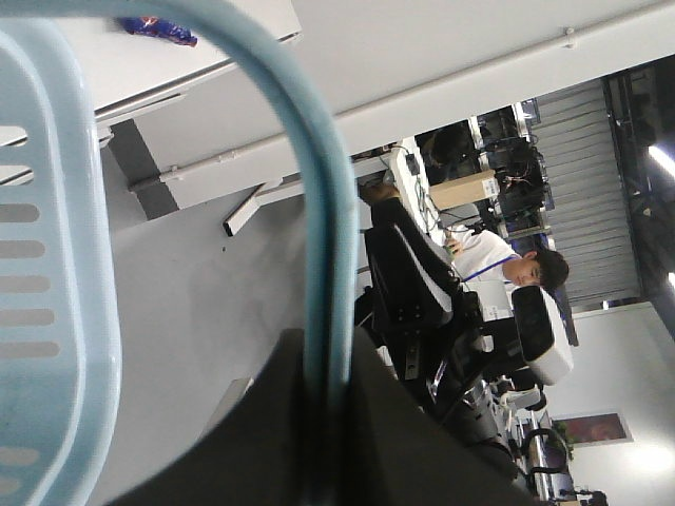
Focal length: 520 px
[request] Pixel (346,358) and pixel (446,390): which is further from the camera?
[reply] Pixel (446,390)
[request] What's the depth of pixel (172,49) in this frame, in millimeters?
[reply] 622 millimetres
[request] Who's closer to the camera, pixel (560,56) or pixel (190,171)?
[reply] Pixel (560,56)
